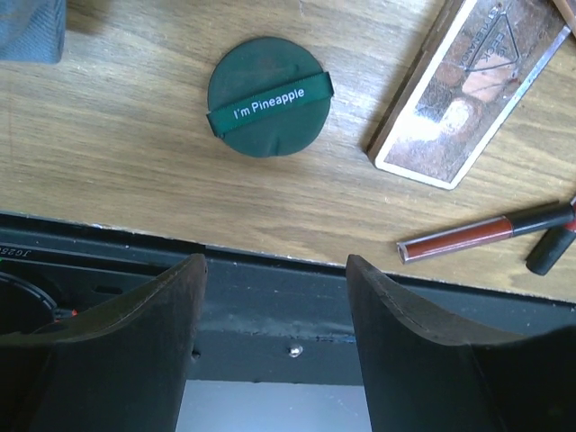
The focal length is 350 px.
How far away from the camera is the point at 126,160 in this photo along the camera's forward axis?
0.529 ft

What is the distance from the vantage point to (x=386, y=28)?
14.2 cm

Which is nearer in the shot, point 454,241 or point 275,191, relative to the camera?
point 275,191

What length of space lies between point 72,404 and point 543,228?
241mm

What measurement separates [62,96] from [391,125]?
139mm

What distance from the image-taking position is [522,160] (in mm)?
191

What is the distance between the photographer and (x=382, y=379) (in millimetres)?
96

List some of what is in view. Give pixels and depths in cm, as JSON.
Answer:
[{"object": "eyeshadow palette", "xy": [460, 99], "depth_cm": 15.6}]

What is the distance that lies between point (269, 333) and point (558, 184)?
0.206m

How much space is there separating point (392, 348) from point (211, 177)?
0.392 ft

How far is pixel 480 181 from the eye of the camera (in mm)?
196

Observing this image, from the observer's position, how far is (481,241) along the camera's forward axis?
8.22 inches

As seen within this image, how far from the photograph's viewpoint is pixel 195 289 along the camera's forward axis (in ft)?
0.449

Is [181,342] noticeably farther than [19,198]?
No

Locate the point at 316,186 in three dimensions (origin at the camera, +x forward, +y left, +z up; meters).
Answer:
(0.184, -0.014, 0.017)

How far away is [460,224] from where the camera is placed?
0.703 ft

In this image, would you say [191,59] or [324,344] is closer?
[191,59]

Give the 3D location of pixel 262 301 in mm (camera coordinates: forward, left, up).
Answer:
(233, 18, -54)
